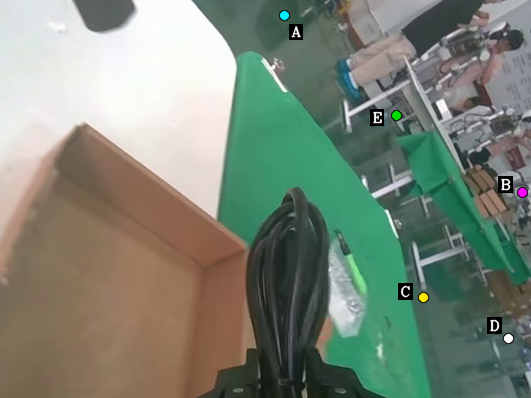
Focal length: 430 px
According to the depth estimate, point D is 474cm from the camera.
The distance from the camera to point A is 382cm.
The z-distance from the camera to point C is 345cm.
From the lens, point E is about 431cm away.
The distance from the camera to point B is 494cm.
